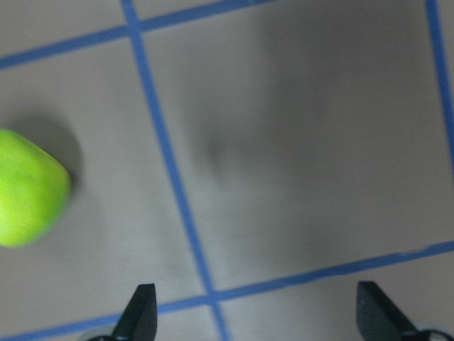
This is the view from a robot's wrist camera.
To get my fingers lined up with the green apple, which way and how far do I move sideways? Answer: 0.16 m left
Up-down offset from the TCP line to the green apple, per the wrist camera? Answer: 0.04 m up
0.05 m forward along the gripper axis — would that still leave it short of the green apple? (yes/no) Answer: yes
